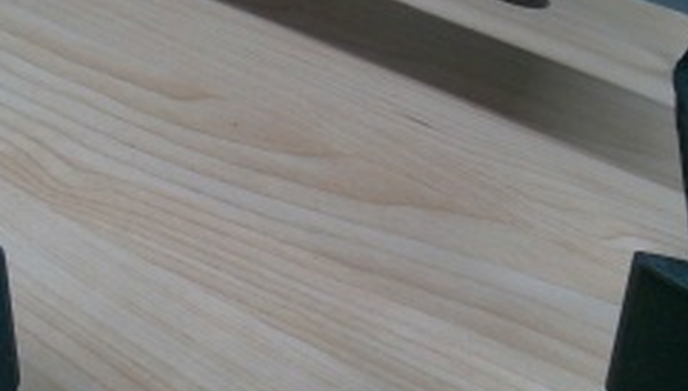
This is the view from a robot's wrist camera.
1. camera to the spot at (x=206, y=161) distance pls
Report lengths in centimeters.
The camera is 16.8 cm from the spot at (x=206, y=161).
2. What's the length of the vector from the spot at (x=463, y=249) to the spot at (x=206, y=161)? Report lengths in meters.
~0.073 m
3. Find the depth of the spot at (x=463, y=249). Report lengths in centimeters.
Approximately 17.0 cm.
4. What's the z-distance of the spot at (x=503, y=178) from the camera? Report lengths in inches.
8.0 in from the camera.
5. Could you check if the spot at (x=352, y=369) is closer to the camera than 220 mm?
Yes
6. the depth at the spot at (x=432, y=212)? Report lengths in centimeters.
Maybe 17.9 cm.
